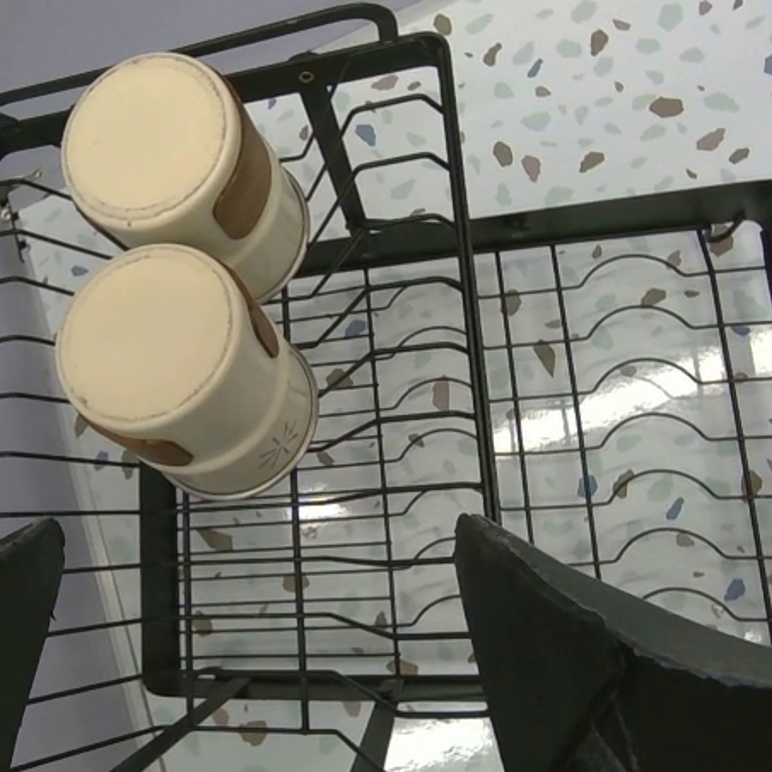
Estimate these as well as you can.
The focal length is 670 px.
Q1. To look directly at the cream cup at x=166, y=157, should a person facing the camera head-on turn right or left?
A1. right

Q2. Gust hitting the cream cup on its centre-facing side: would it move right or left in the photo?
A2. left

